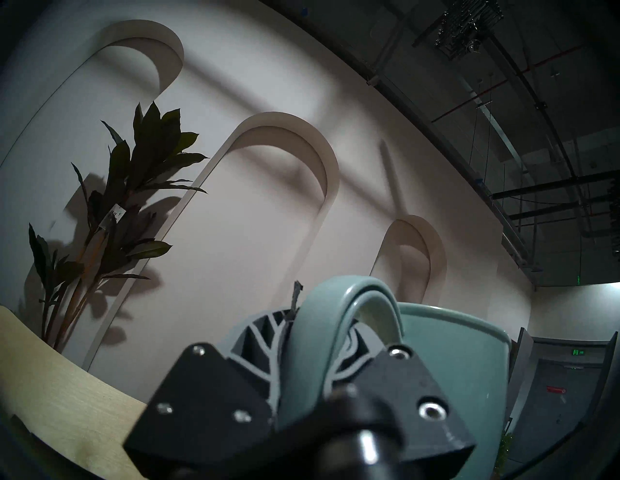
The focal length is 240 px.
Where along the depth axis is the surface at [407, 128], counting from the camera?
206.0 centimetres.
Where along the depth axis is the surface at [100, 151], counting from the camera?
121.8 centimetres.
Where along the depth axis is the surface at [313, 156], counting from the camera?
183.1 centimetres.
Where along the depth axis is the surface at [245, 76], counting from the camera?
147.7 centimetres.
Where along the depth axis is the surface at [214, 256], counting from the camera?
145.3 centimetres.
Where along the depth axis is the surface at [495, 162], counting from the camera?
356.7 centimetres.
